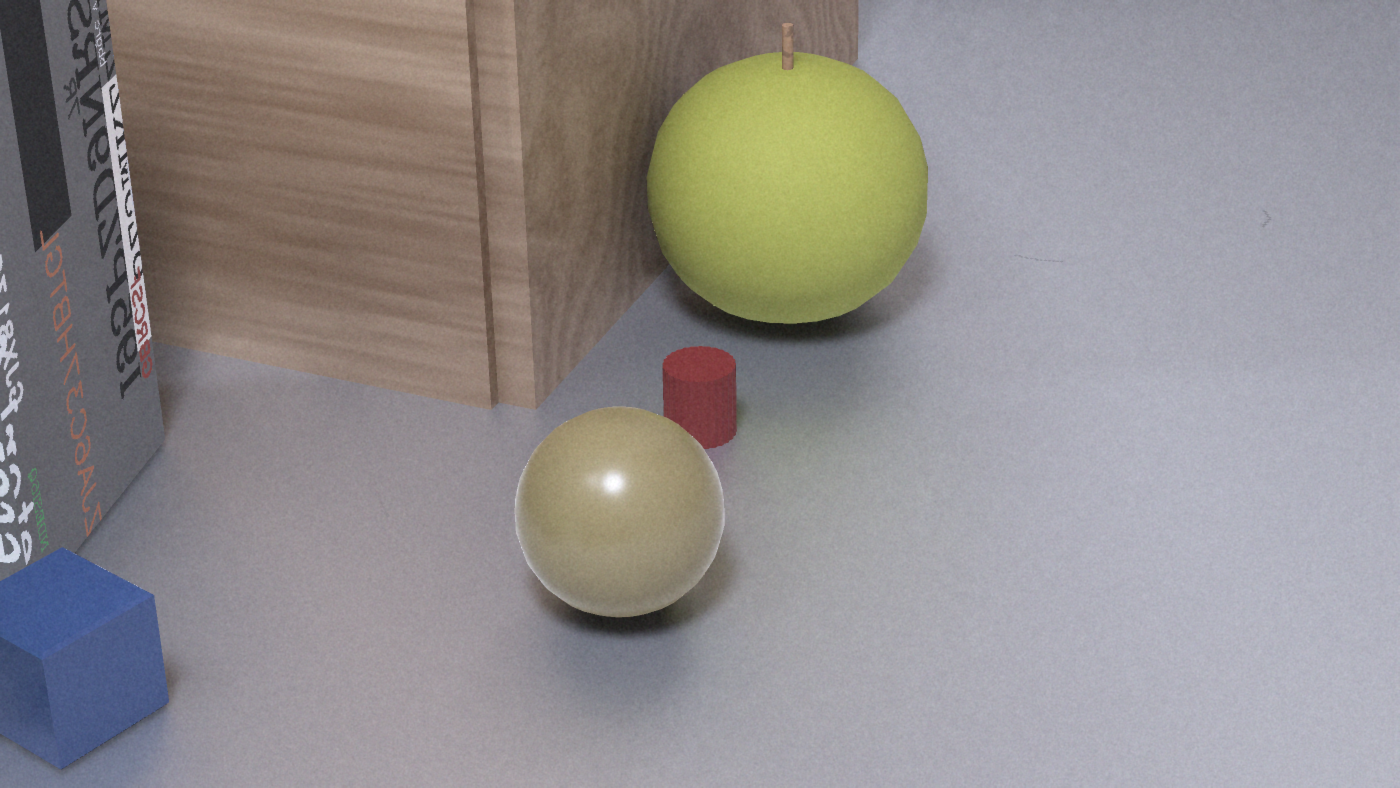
Operator: At what distance from the camera does the block located at (76, 657) appear? Use inches. Roughly is fine.
Robot: 19
Operator: Work out how far the ball located at (619, 512) is from the camera's viewpoint. Use inches. Roughly is fine.
Robot: 19
Operator: What is the depth value of the surface at (1272, 405)? Use inches. Roughly is fine.
Robot: 23
Operator: which one is more distant the surface at (37, 146) or the surface at (841, 46)
Robot: surface at (841, 46)
Operator: For this image, is the cap located at (701, 393) less than 10 inches away from the camera? (yes/no)
Robot: no
Operator: How far back from the lens is the surface at (171, 327)? Use inches. Roughly is fine.
Robot: 24
Operator: Please estimate how far the cap located at (701, 393) lies from the ball located at (619, 512). Use inches. Roughly is fine.
Robot: 3
